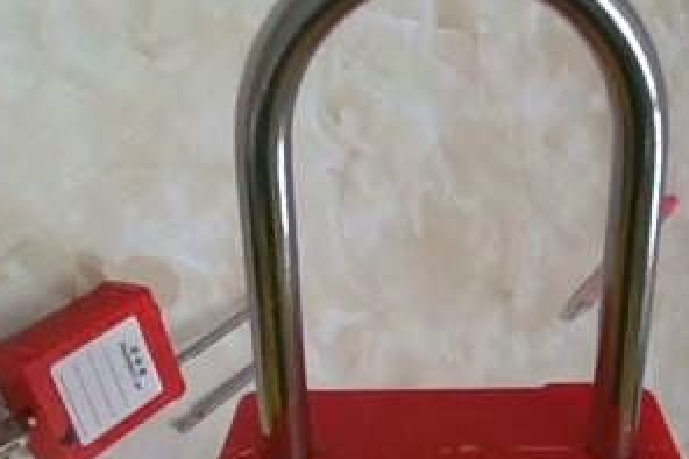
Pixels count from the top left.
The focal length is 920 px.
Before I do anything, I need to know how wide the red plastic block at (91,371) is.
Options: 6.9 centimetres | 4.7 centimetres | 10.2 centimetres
4.7 centimetres

